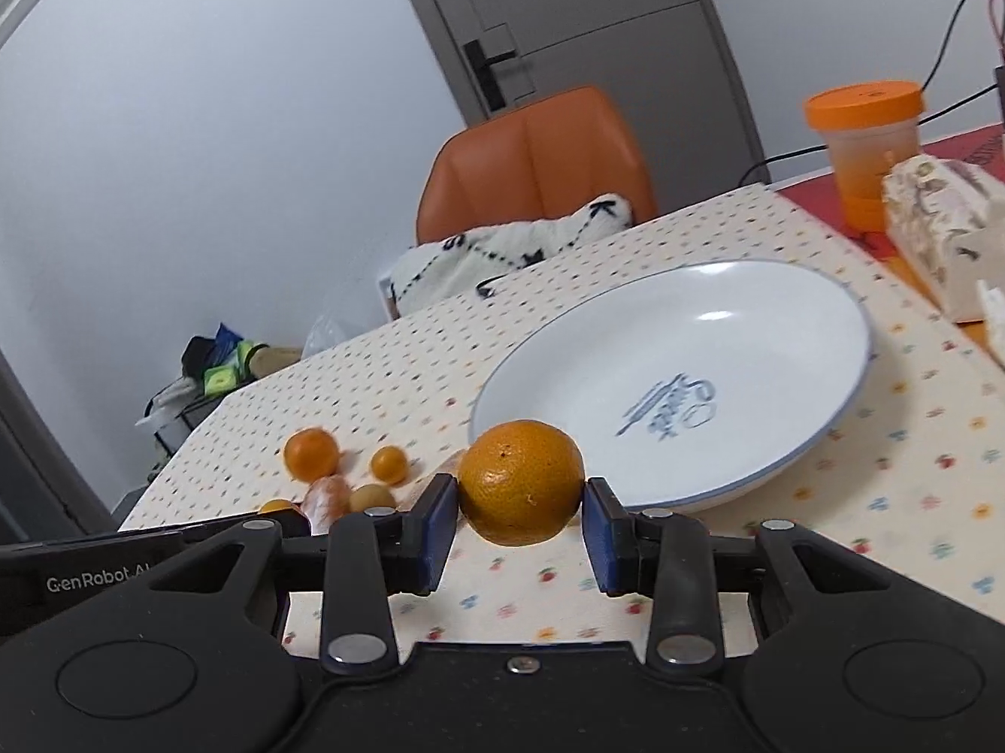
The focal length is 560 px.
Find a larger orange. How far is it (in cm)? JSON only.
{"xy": [521, 482], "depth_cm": 13.6}
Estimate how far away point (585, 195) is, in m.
0.962
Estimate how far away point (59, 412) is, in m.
2.109
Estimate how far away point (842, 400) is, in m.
0.189
